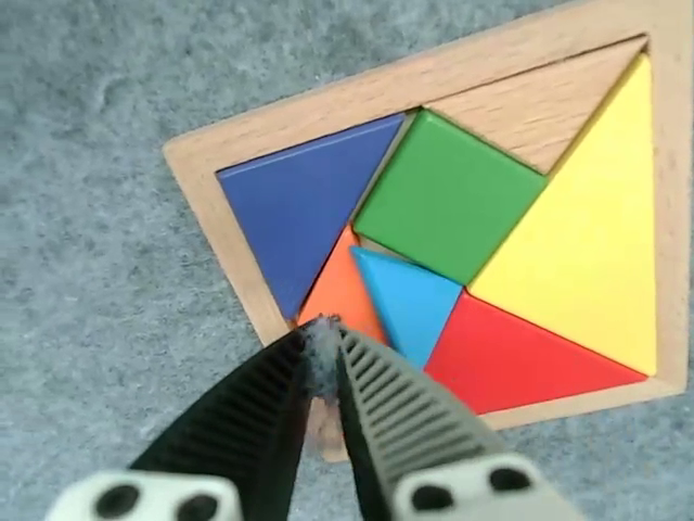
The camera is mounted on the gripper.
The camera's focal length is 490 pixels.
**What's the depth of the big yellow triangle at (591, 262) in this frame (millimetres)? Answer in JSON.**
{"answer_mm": 130}

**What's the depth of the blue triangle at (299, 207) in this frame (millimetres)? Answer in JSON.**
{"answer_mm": 125}

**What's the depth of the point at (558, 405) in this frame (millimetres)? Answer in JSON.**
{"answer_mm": 157}

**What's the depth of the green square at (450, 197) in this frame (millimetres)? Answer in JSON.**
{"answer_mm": 121}

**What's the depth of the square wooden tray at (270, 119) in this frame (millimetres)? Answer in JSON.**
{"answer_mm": 114}

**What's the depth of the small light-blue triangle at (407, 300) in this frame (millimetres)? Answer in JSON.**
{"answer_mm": 136}

